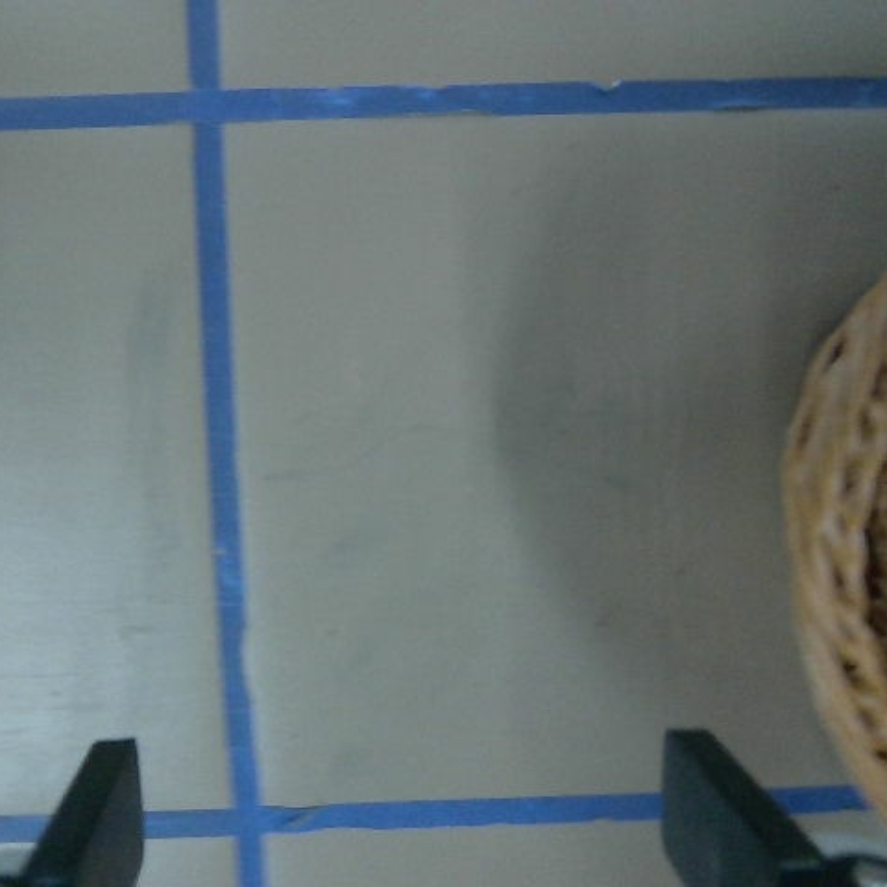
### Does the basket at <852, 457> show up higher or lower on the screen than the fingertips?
In the picture, the basket at <852, 457> appears higher than the fingertips.

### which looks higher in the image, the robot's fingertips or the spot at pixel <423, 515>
In the image, the spot at pixel <423, 515> appears higher than the robot's fingertips.

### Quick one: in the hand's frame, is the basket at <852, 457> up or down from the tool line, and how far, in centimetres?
Shift 5.1 cm up.

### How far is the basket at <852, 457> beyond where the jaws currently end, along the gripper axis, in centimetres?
Approximately 5.4 cm.

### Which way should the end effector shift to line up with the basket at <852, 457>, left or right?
From what I can see, right.

